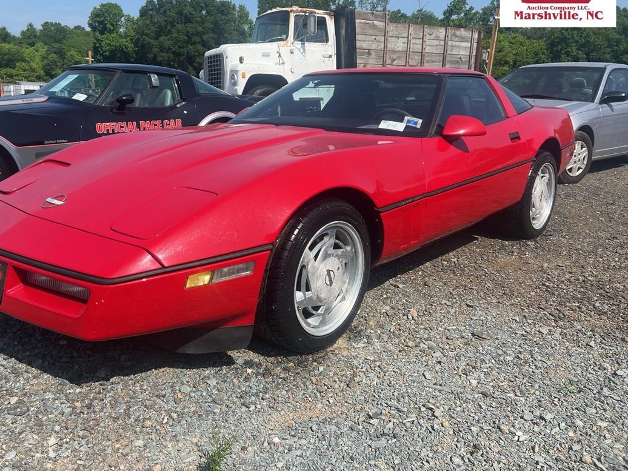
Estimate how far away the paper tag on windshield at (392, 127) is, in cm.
300.8
